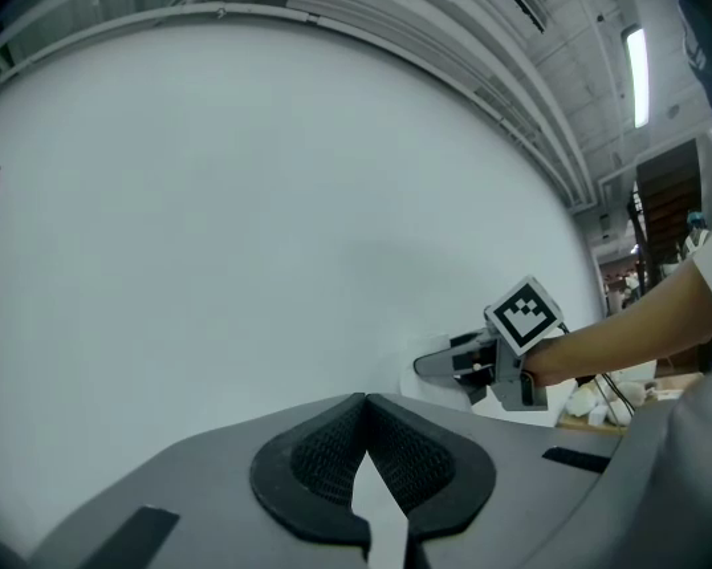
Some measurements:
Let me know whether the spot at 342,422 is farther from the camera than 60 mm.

yes

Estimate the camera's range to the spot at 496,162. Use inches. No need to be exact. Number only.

33

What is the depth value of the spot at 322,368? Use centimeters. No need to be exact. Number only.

26

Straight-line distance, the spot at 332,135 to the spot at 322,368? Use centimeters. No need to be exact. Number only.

46

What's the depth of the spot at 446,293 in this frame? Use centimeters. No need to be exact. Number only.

40

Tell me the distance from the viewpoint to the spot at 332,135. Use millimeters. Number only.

385

